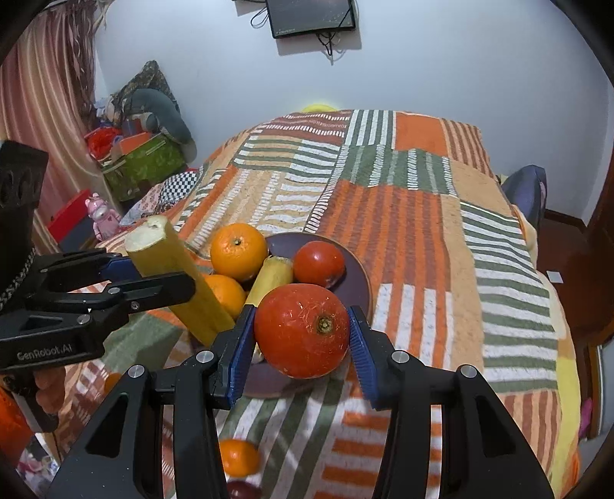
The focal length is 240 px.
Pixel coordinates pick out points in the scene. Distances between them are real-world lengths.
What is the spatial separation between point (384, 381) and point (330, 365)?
0.109 ft

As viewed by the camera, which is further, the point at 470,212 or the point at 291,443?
the point at 470,212

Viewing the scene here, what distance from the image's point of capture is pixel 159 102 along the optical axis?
3.447 feet

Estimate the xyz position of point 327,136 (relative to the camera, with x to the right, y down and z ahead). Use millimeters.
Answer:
(55, -244, 445)

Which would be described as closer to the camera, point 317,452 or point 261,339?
point 261,339

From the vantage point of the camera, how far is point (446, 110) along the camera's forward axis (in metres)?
0.862

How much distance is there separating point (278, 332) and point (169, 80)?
170.9 cm

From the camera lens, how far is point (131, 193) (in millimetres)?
1217

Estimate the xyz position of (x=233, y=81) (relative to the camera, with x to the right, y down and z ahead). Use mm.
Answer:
(-374, -967, 1030)

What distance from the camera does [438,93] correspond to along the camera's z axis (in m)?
0.816

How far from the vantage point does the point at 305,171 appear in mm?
406

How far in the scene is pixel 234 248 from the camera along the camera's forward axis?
9.56 inches

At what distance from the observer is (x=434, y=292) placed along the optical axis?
8.36 inches

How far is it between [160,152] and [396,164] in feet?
4.780

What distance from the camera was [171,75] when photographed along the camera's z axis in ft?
3.331

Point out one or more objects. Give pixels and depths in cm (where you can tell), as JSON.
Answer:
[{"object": "dark purple plate", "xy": [355, 268], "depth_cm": 23.7}, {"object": "long yellow-green cut stalk", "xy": [173, 272], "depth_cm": 12.0}, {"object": "bed cover", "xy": [403, 214], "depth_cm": 30.6}, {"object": "large red tomato", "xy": [301, 330], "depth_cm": 9.2}, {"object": "dark red fruit", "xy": [244, 491]}]

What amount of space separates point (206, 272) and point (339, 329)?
0.252 metres

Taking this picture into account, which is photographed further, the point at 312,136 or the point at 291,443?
the point at 312,136
